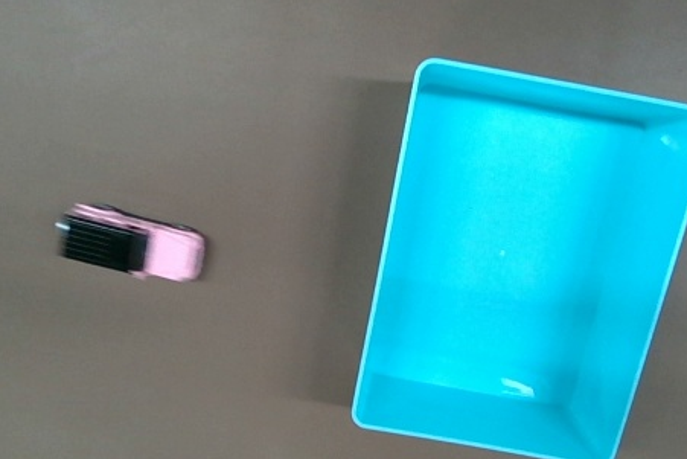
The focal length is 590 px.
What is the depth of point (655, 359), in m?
0.609
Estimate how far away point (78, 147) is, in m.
0.584
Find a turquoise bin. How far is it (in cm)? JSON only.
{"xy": [541, 203], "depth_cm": 57.5}
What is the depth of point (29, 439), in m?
0.663
